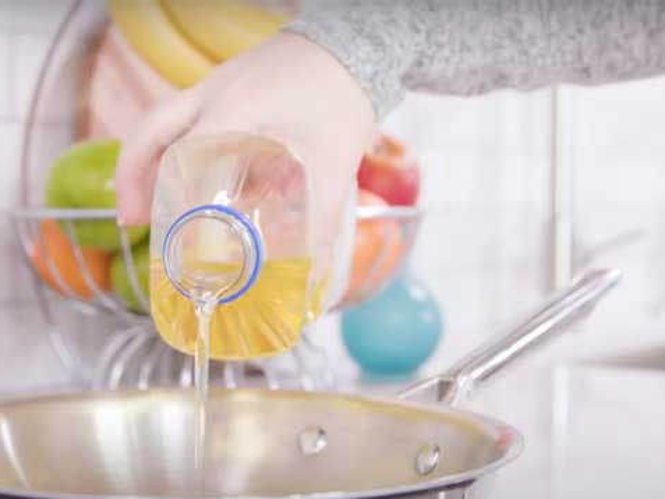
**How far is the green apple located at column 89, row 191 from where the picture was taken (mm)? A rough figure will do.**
1163

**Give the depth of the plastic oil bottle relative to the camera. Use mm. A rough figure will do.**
939

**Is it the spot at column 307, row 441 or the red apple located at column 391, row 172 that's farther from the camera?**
red apple located at column 391, row 172

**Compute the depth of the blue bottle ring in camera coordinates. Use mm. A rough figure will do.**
850

